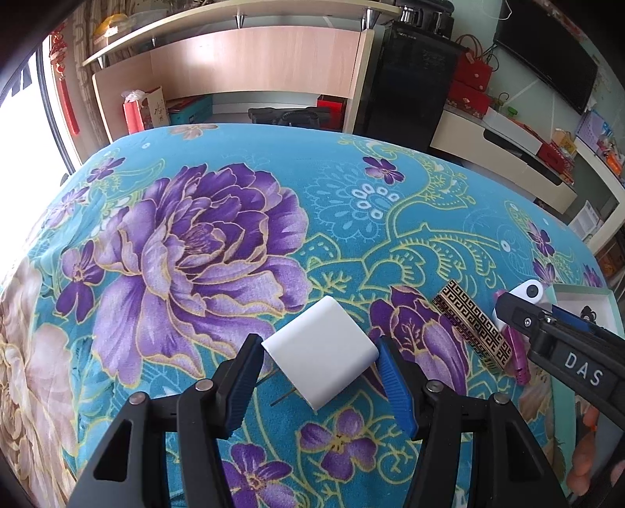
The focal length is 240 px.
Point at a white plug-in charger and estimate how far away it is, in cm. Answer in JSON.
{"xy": [322, 350], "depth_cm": 10.6}
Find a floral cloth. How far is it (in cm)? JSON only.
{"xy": [185, 240], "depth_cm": 16.4}
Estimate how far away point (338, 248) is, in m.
0.173
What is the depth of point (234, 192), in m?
0.196
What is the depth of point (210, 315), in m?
0.138
